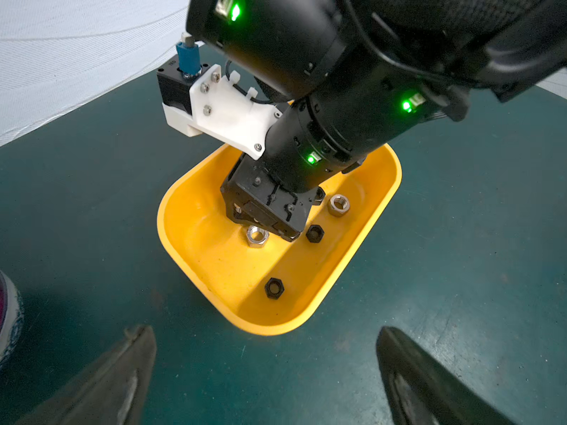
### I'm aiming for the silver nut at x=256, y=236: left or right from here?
left

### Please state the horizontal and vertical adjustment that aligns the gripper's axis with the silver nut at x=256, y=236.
left by 11 mm / down by 64 mm

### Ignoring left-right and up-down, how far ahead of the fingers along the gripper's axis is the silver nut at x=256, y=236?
approx. 165 mm

